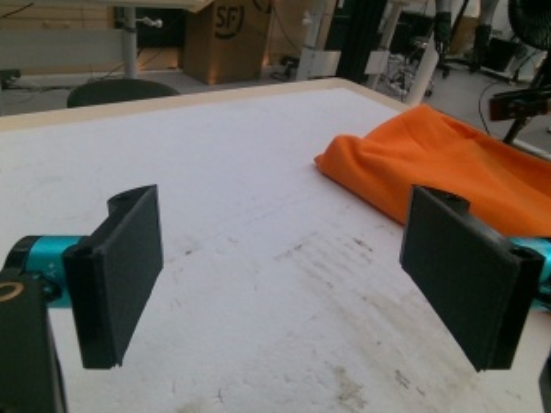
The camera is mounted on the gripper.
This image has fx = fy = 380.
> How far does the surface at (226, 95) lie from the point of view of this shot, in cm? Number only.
47.9
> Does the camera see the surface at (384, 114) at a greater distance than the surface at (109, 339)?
Yes.
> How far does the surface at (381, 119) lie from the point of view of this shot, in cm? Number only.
51.7
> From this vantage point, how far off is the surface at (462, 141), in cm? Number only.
40.8
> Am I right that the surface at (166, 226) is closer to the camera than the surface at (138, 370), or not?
No.
